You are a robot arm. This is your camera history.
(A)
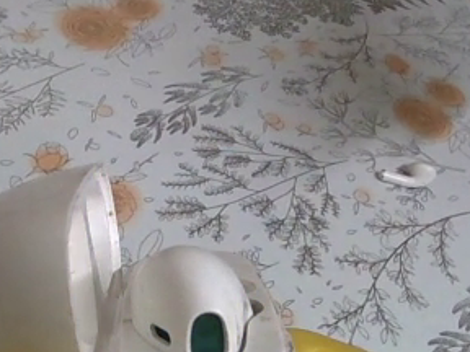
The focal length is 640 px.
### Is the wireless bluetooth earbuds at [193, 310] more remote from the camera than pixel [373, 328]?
no

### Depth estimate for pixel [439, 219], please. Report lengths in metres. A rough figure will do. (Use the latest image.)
roughly 0.36 meters

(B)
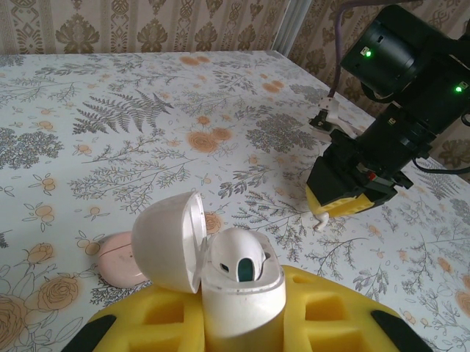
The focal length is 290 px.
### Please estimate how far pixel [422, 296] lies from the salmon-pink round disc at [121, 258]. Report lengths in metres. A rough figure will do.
roughly 0.34 meters

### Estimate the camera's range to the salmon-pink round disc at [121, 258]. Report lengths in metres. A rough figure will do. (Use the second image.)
roughly 0.23 meters

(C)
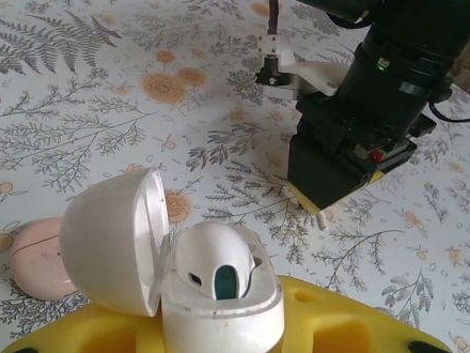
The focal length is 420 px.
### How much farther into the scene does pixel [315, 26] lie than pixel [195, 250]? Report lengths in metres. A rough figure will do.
roughly 0.57 meters

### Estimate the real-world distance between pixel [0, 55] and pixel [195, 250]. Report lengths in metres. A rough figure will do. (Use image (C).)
roughly 0.37 meters

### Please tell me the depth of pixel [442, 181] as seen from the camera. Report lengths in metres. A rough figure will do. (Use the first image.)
roughly 0.38 meters

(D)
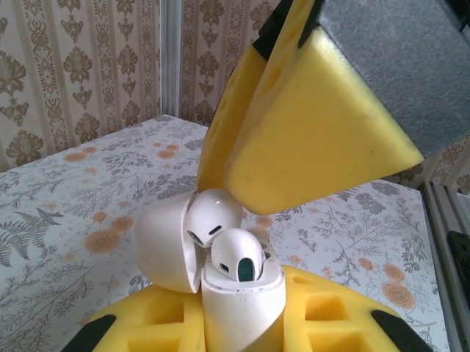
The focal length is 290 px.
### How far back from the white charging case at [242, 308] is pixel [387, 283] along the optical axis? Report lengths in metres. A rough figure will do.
roughly 0.32 meters

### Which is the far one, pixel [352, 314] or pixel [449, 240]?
pixel [449, 240]

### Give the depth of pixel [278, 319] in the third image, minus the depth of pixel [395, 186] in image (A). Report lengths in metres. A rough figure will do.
-0.30 meters

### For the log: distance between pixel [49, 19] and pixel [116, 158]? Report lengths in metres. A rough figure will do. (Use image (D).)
roughly 0.27 meters

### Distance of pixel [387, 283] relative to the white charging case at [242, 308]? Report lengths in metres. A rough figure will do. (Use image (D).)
roughly 0.40 meters

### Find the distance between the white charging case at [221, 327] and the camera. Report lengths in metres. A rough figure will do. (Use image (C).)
roughly 0.06 meters

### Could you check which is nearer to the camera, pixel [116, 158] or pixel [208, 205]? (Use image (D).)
pixel [208, 205]

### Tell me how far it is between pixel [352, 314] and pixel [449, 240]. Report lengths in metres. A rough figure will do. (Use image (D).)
roughly 0.54 meters

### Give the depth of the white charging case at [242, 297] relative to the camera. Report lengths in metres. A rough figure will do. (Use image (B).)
roughly 0.06 meters

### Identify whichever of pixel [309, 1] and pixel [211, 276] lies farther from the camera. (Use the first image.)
pixel [309, 1]

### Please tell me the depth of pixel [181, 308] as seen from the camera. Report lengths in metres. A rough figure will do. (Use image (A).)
roughly 0.07 meters

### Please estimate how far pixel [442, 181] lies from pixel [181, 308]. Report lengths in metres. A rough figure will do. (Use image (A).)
roughly 0.34 meters

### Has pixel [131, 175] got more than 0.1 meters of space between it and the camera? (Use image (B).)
yes

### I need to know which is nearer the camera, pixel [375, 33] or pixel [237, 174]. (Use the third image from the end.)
pixel [375, 33]

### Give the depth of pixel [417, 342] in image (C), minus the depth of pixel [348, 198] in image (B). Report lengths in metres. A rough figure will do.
-0.25 meters

